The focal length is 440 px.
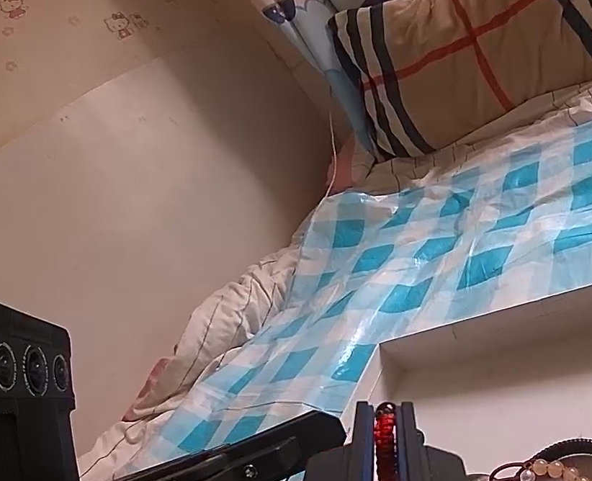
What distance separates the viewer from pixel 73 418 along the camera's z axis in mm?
740

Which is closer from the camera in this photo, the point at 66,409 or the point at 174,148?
the point at 66,409

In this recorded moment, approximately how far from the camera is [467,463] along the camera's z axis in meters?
0.23

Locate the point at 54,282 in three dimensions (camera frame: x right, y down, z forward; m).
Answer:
(-0.504, 0.065, 0.816)

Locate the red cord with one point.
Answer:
(384, 428)

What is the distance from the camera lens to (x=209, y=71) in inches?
46.98

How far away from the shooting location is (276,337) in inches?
26.72

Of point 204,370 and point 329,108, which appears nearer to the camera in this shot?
point 204,370

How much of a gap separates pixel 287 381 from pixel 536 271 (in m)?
0.29

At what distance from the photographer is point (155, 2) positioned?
3.828 feet

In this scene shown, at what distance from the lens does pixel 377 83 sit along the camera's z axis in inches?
37.19

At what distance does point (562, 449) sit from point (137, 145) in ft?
3.42

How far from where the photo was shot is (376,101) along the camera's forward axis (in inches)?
38.14

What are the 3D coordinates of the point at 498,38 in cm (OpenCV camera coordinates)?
(35.9, -40.3, 72.3)

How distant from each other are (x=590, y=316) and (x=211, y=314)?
2.091ft

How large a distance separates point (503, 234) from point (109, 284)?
0.76 m

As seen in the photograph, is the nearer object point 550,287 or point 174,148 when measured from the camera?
point 550,287

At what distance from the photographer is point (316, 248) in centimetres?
82.5
